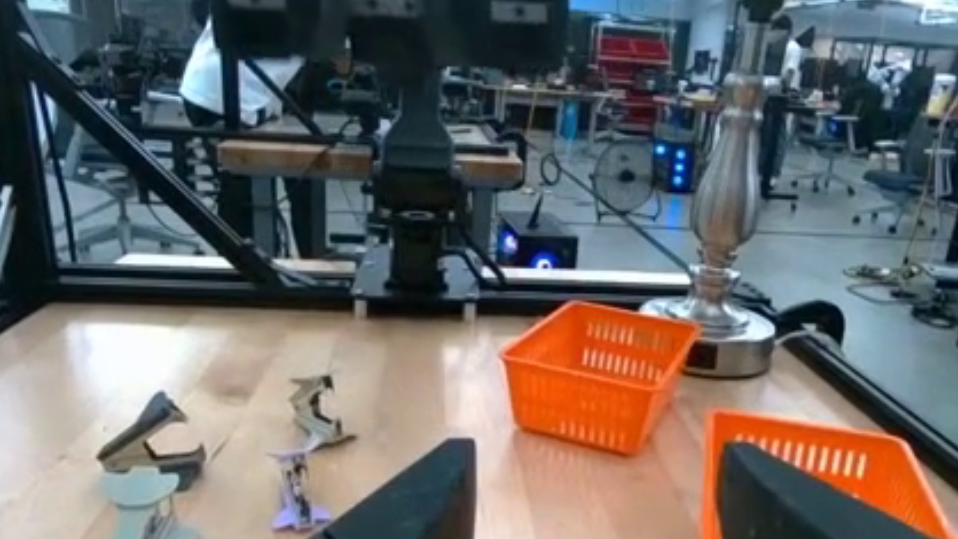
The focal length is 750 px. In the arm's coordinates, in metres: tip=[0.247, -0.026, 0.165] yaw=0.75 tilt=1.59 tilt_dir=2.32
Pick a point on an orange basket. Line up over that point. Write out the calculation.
Orange basket: pixel (562, 384)
Going straight down, the gripper lands: below the image
Error right in the image ≈ 0.016 m
Error up in the image ≈ 0.361 m
Image right, in the arm's axes = (cos(yaw), sin(yaw)) = (cos(0.75), sin(0.75)) = (0.732, 0.682)
Image up, in the arm's axes = (-sin(yaw), cos(yaw)) = (-0.682, 0.732)
Move = error right · image right + error up · image up = 0.016 · (0.732, 0.682) + 0.361 · (-0.682, 0.732) = (-0.234, 0.275) m
Goal = tip + move = (0.247, -0.026) + (-0.234, 0.275) = (0.013, 0.249) m
Length of the move = √((-0.234)² + 0.275²) = 0.361 m
Lined up to begin with (within 0.02 m)? 0.361 ≥ 0.02, so no
